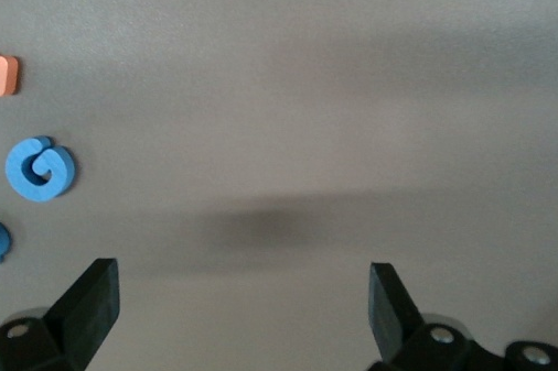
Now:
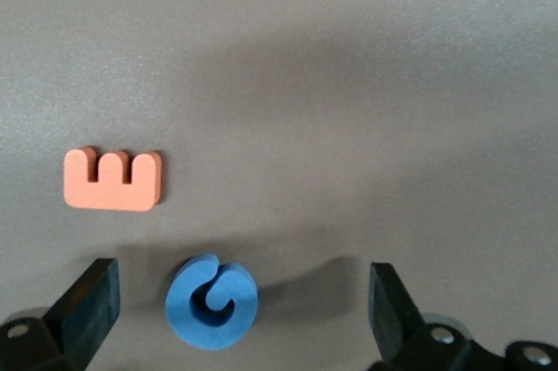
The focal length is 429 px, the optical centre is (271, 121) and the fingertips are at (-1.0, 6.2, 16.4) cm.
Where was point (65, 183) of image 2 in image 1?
out of view
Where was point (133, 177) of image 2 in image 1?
out of view
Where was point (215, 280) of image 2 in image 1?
[40, 153]
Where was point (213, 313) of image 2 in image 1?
[37, 176]
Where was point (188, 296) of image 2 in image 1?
[20, 160]
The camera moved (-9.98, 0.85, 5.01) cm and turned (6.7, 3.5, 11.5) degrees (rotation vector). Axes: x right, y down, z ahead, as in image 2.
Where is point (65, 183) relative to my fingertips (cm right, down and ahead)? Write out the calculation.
Match in image 1: out of view, so can't triangulate
Estimated depth ~ 14.6 cm
Right of the camera = (x - centre x) * depth / focal length = (65 - 271) * 14.6 / 429 = -7.0 cm
Down from the camera = (y - centre y) * depth / focal length = (183 - 121) * 14.6 / 429 = 2.1 cm
From the fingertips = (right, down, depth) - fingertips = (-7.0, 2.1, 14.6) - (-1.0, 6.2, 16.4) = (-6.0, -4.1, -1.8) cm
Is that point where the fingertips would close? no
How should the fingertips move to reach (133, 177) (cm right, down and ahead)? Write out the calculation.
Match in image 1: out of view, so can't triangulate
Estimated depth ~ 14.6 cm
Right of the camera = (x - centre x) * depth / focal length = (133 - 271) * 14.6 / 429 = -4.7 cm
Down from the camera = (y - centre y) * depth / focal length = (177 - 121) * 14.6 / 429 = 1.9 cm
From the fingertips = (right, down, depth) - fingertips = (-4.7, 1.9, 14.6) - (-1.0, 6.2, 16.4) = (-3.7, -4.3, -1.8) cm
Is that point where the fingertips would close? no
